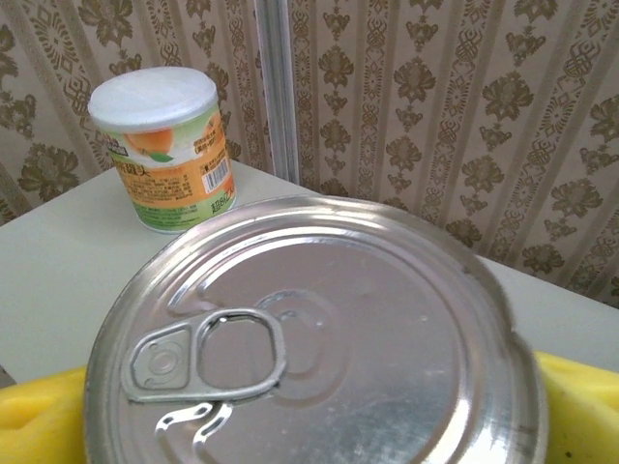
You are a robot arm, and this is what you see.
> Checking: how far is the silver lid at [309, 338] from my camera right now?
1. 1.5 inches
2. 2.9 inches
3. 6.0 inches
2. 2.9 inches
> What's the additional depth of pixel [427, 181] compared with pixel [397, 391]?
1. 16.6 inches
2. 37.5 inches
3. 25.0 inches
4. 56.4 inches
3. 25.0 inches
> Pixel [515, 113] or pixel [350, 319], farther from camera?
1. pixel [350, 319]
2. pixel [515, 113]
2. pixel [515, 113]
